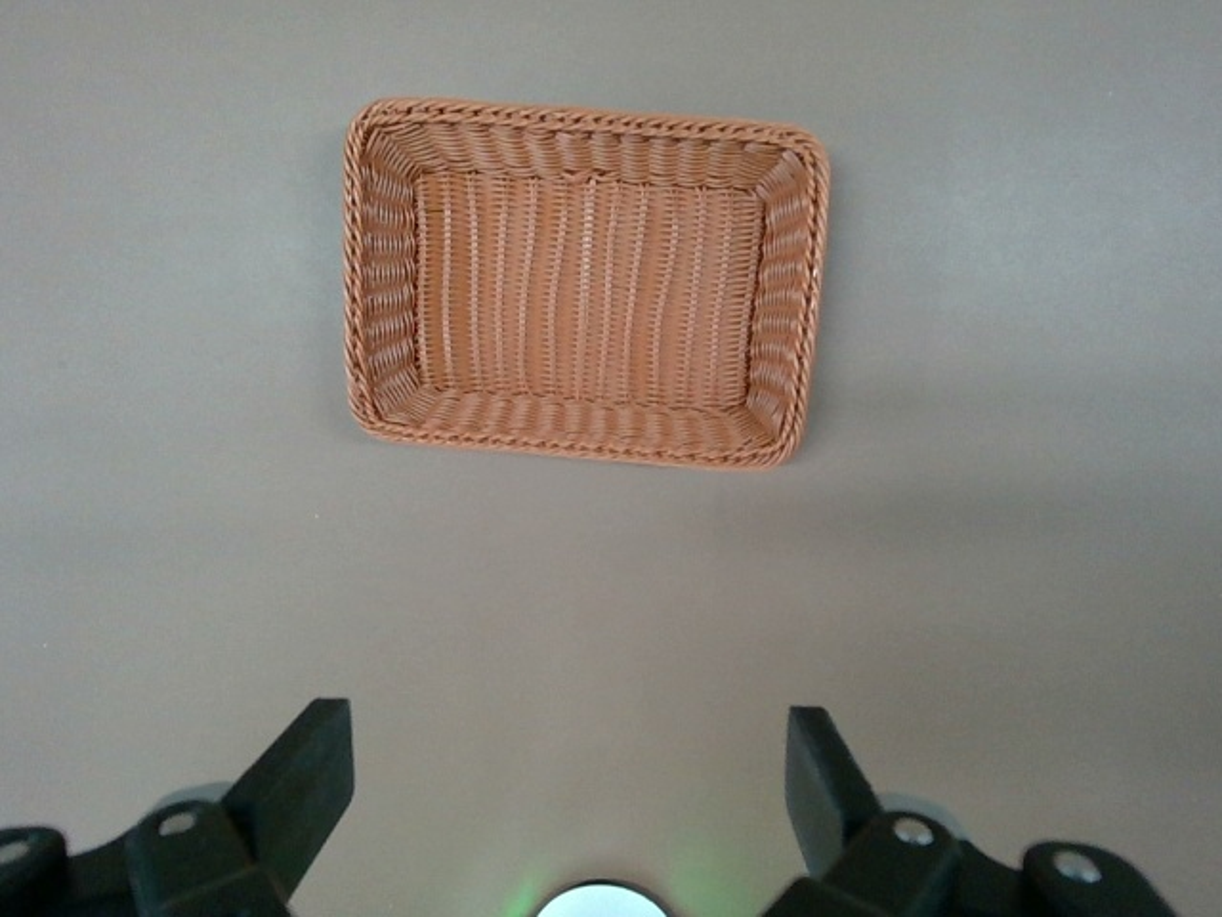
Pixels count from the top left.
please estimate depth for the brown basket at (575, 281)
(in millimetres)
The camera is 595 mm from the brown basket at (575, 281).
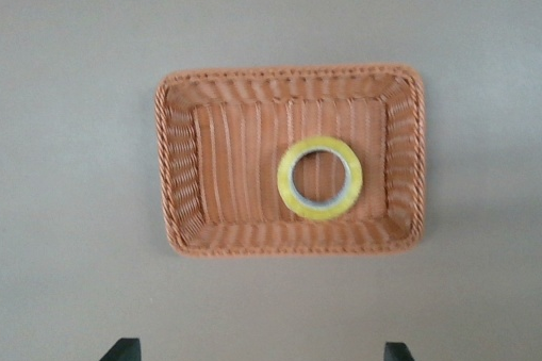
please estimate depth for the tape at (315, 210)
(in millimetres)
The camera is 582 mm from the tape at (315, 210).
